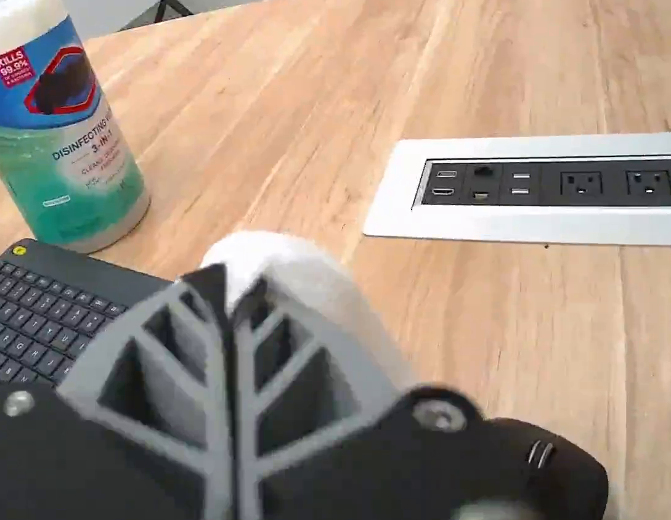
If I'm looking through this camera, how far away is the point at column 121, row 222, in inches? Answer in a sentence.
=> The z-distance from the camera to the point at column 121, row 222 is 19.2 in.
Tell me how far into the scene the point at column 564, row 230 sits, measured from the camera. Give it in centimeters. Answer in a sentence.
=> The range from the camera to the point at column 564, row 230 is 39.6 cm.
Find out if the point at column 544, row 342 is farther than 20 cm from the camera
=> yes
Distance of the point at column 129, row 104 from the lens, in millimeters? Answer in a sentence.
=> The point at column 129, row 104 lies at roughly 721 mm from the camera.
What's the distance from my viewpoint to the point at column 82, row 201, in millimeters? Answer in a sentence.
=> The range from the camera to the point at column 82, row 201 is 453 mm.
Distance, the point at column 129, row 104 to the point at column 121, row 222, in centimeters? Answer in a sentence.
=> The vector from the point at column 129, row 104 to the point at column 121, row 222 has a length of 29.8 cm.
